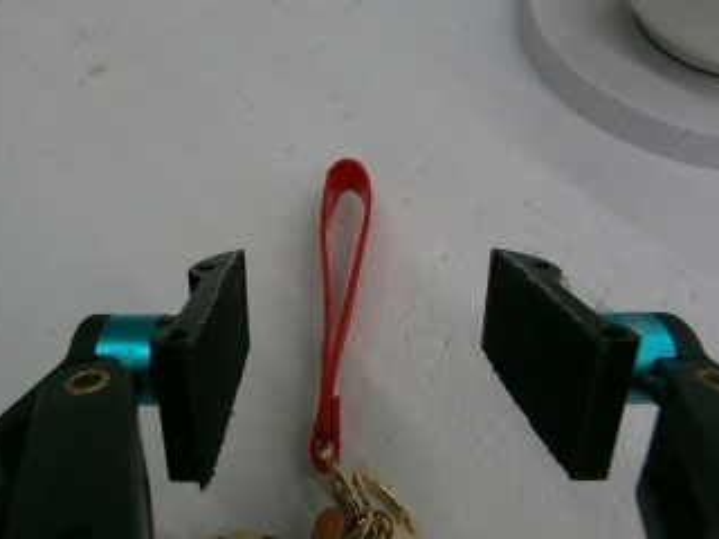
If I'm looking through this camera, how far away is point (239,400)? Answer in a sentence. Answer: Measured from the camera, point (239,400) is 0.152 meters away.
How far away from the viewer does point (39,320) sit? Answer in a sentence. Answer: Point (39,320) sits 0.160 meters from the camera.
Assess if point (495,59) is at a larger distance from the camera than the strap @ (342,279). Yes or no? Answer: Yes.
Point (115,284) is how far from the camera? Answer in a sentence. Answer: The distance between the lens and point (115,284) is 0.169 meters.
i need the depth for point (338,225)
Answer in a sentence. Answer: The camera's distance to point (338,225) comes out to 0.190 meters.
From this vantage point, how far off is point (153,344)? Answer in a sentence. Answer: Relative to the camera, point (153,344) sits at a depth of 0.067 meters.
